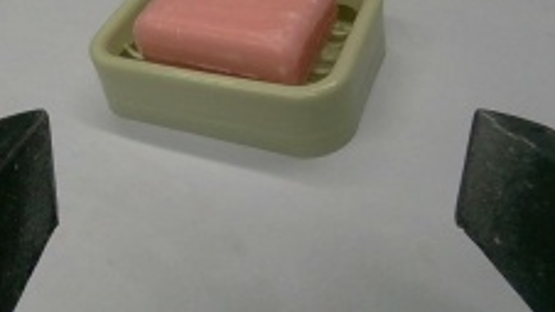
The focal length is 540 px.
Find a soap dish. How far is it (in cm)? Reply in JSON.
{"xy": [288, 119], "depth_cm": 20.5}
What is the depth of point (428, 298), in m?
0.169
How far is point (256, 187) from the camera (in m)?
0.212
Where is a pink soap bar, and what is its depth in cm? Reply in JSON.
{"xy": [236, 20], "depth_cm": 21.6}
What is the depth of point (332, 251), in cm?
18.7
